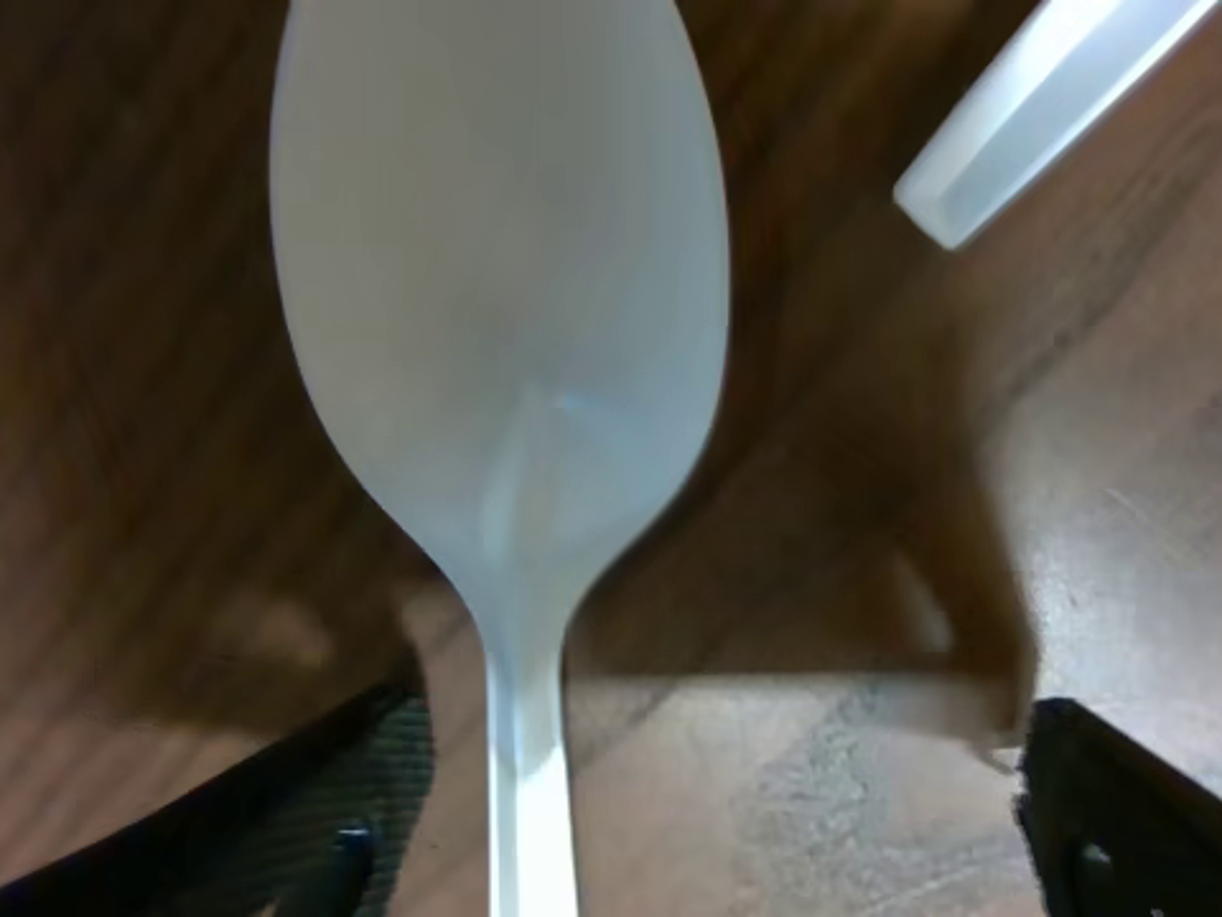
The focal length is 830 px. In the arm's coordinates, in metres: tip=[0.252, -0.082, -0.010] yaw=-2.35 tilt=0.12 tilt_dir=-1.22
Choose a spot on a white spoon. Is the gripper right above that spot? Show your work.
White spoon: at (500, 174)
Going straight down, the gripper lands at: (716, 727)
Error right in the image ≈ -0.020 m
Error up in the image ≈ 0.063 m
Image right, in the arm's axes = (cos(yaw), sin(yaw)) = (cos(-2.35), sin(-2.35)) = (-0.703, -0.711)
Image up, in the arm's axes = (-sin(yaw), cos(yaw)) = (0.711, -0.703)
Move = error right × image right + error up × image up = -0.020 × (-0.703, -0.711) + 0.063 × (0.711, -0.703) = (0.059, -0.030) m
New position = tip + move = (0.252, -0.082) + (0.059, -0.030) = (0.311, -0.112) m
Length of the move = √(0.059² + (-0.030)²) = 0.066 m
Lined up (within 0.02 m)? 0.066 ≥ 0.02, so no
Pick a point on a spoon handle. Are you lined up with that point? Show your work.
Spoon handle: at (533, 841)
Going straight down, the gripper lands at: (716, 727)
Error right in the image ≈ -0.023 m
Error up in the image ≈ -0.017 m
Image right, in the arm's axes = (cos(yaw), sin(yaw)) = (cos(-2.35), sin(-2.35)) = (-0.703, -0.711)
Image up, in the arm's axes = (-sin(yaw), cos(yaw)) = (0.711, -0.703)
Move = error right × image right + error up × image up = -0.023 × (-0.703, -0.711) + (-0.017) × (0.711, -0.703) = (0.004, 0.028) m
New position = tip + move = (0.252, -0.082) + (0.004, 0.028) = (0.256, -0.054) m
Length of the move = √(0.004² + 0.028²) = 0.028 m
Lined up (within 0.02 m)? 0.028 ≥ 0.02, so no
